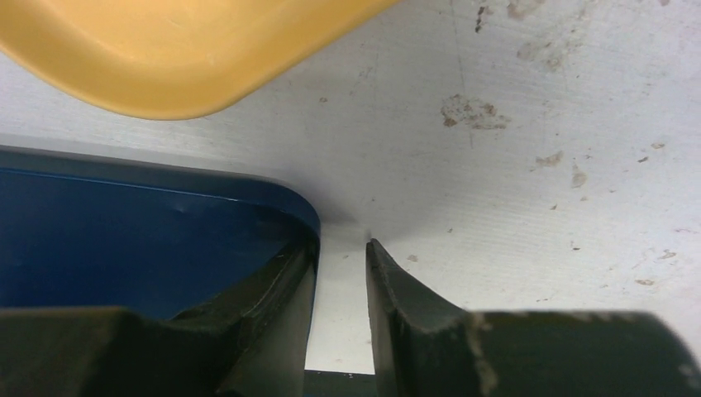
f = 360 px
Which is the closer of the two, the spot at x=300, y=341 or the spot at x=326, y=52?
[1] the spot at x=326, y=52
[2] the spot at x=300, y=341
[1]
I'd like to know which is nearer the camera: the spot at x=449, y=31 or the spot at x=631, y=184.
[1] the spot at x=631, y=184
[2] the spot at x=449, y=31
[2]
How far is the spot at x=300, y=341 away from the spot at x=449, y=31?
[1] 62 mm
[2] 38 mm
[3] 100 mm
[3]
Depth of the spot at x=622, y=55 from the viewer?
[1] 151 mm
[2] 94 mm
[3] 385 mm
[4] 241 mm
[2]
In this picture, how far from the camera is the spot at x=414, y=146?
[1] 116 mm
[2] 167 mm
[1]
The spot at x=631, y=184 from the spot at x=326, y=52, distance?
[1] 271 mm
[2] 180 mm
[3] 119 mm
[3]
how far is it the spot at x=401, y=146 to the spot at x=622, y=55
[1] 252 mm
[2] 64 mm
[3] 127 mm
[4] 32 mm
[2]
